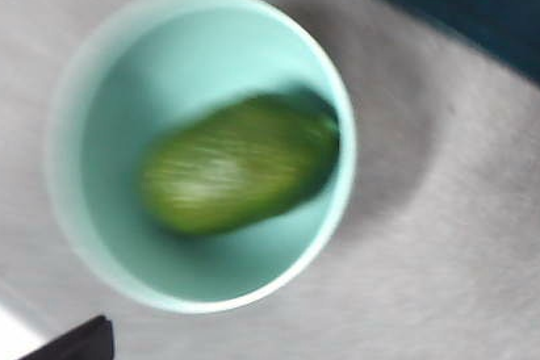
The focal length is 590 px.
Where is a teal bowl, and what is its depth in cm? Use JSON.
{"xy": [183, 68], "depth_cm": 25.8}
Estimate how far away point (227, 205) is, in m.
0.23
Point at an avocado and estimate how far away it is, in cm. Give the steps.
Position in the image: (238, 162)
Endpoints: (142, 197), (334, 131)
Size in pixels = sqrt((334 - 142)^2 + (197 - 131)^2) = 203 px
True size: about 8.3 cm
Depth = focal length * true size / size in pixels = 590 * 8.3 / 203 = 24.1 cm
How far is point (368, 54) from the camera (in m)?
0.27
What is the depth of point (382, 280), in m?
0.26
